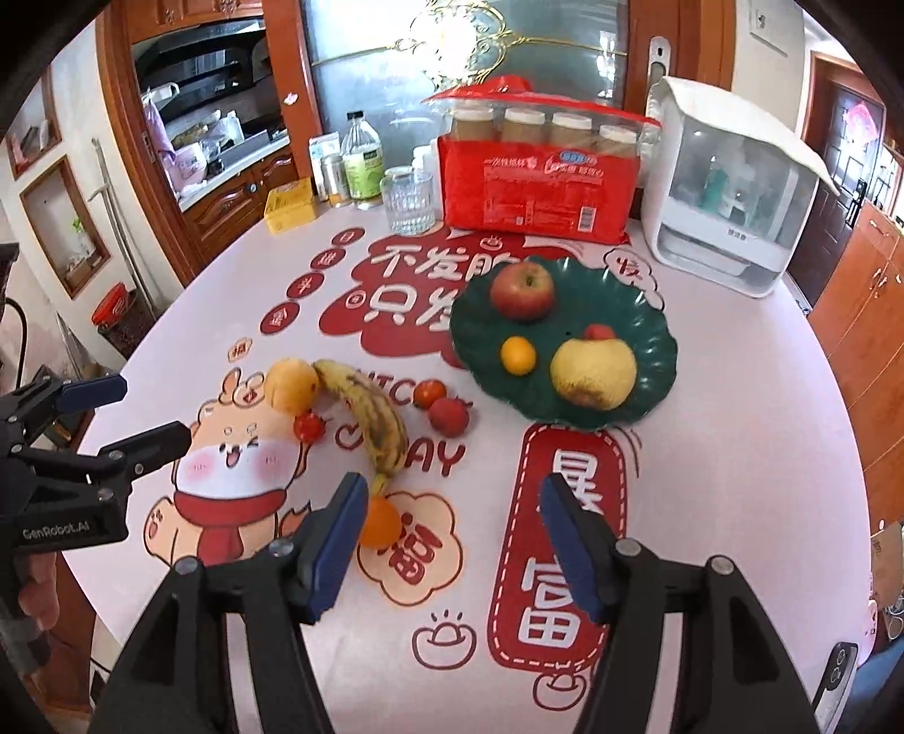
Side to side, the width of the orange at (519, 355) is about 3 cm.
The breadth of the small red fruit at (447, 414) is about 3 cm.
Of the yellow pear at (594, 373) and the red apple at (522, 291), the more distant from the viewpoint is the red apple.
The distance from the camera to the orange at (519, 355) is 30 cm.
